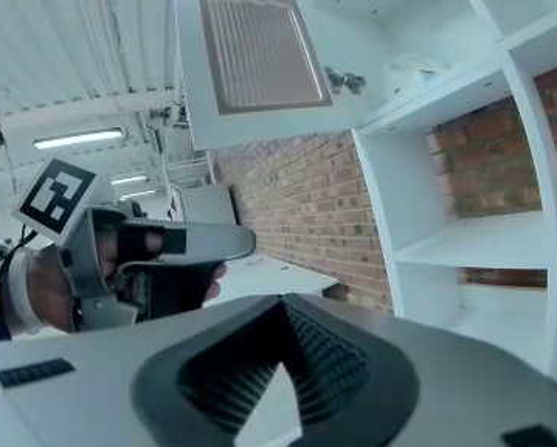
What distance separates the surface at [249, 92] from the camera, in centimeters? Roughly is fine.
34
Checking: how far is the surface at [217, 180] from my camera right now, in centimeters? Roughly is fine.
304
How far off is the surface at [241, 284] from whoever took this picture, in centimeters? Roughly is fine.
141
